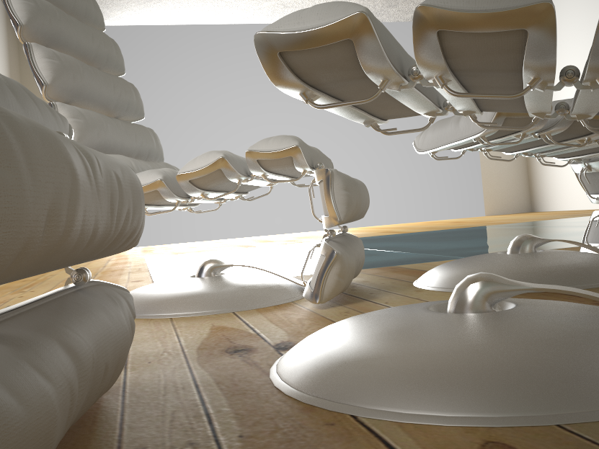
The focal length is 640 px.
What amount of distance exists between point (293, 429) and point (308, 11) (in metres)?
0.42

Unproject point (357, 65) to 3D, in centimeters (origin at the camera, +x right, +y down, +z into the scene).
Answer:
(6, -17, 67)

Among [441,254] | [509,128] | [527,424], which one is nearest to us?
[527,424]

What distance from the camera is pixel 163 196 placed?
146cm

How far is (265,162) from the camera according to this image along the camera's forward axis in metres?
1.41

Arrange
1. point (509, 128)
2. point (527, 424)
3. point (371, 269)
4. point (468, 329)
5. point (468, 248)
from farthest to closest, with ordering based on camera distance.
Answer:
point (468, 248) > point (371, 269) > point (509, 128) > point (468, 329) > point (527, 424)

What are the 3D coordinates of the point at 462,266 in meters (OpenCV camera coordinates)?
(0.40, 0.10, 1.58)

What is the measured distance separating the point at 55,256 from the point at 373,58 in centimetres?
37

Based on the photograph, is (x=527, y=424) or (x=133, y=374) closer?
(x=527, y=424)

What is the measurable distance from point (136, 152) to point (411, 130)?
98cm

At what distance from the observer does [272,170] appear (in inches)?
57.8

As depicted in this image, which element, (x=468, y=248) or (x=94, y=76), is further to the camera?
(x=468, y=248)

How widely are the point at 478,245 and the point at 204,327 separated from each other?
6.42ft

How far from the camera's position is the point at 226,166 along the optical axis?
1406 mm

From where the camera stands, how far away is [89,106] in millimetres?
1703

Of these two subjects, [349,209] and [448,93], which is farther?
[349,209]

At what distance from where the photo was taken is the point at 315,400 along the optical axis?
2.31ft

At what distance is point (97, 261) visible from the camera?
14.1ft

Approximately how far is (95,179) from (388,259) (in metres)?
2.07

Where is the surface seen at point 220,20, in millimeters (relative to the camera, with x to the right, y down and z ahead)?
(-888, -2285, 7030)

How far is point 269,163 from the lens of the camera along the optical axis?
1.41 m

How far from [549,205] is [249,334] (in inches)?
289

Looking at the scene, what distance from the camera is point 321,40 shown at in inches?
24.9
